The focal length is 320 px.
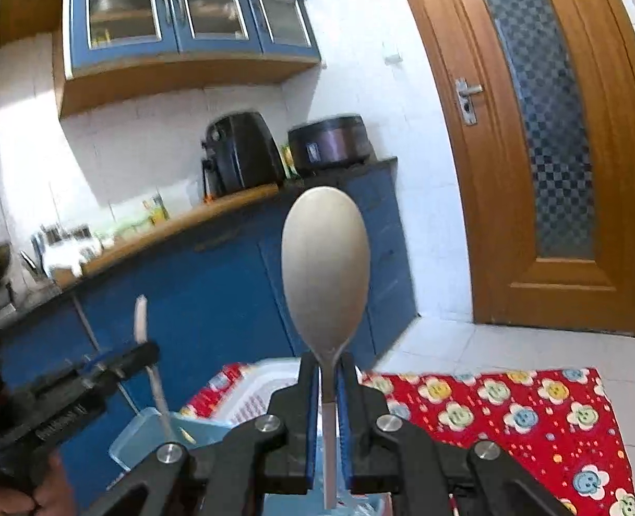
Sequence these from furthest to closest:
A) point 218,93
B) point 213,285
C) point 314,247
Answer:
point 218,93 > point 213,285 > point 314,247

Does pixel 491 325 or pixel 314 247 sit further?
pixel 491 325

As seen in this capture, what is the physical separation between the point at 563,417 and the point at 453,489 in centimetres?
30.3

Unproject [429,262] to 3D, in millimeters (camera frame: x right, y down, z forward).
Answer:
(517, 15, 1416)

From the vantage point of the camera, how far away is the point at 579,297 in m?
0.96

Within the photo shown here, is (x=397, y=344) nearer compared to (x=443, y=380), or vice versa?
(x=443, y=380)

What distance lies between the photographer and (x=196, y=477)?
0.06 meters

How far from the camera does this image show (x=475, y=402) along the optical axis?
307 mm

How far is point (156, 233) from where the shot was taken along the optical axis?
1.968ft

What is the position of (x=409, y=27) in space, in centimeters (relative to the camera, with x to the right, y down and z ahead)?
(36.5, -95.0, 101.7)

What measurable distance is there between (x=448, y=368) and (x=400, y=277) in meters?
0.46

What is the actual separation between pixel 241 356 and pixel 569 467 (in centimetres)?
74.9

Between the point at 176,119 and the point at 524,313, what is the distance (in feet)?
5.45

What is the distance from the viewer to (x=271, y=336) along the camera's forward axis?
859 millimetres

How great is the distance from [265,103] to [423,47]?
0.81m

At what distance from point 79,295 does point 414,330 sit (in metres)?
1.39

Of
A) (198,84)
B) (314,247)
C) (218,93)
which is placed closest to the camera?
(314,247)

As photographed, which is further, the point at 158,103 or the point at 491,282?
the point at 491,282

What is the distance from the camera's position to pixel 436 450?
0.07 meters

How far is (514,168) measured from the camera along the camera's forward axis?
3.269 feet

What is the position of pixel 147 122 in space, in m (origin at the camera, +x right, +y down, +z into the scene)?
(-0.660, -0.539, 1.041)

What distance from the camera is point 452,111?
41.89 inches

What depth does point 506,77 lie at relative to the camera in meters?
0.87
